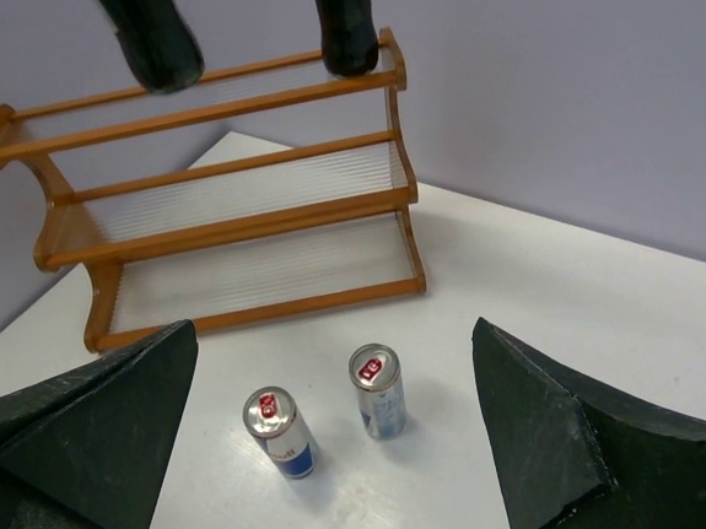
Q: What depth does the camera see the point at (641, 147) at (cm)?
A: I'd say 61.8 centimetres.
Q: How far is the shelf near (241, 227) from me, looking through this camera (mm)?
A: 606 millimetres, roughly.
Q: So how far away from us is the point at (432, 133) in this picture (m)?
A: It's 0.779 metres away.
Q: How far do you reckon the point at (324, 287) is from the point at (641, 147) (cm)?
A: About 46.4 centimetres, straight-line.
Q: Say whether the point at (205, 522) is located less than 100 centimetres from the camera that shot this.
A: yes
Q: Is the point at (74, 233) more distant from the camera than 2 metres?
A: no
